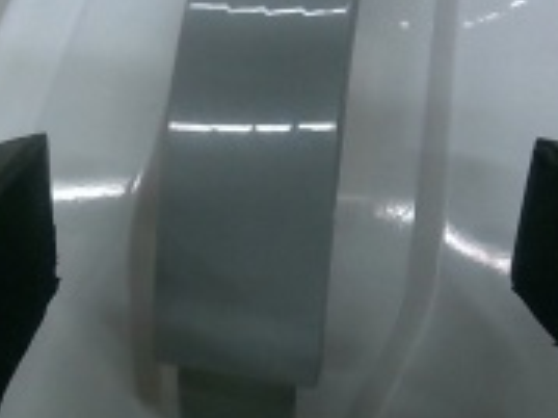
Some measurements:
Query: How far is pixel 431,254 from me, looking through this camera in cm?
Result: It's about 13 cm away.
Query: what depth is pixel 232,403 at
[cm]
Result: I'd estimate 12 cm.
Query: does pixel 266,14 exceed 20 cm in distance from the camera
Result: no
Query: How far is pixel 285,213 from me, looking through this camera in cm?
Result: Close to 9 cm.
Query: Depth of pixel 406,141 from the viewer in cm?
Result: I'd say 14 cm.
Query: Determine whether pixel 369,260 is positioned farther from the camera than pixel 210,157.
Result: yes
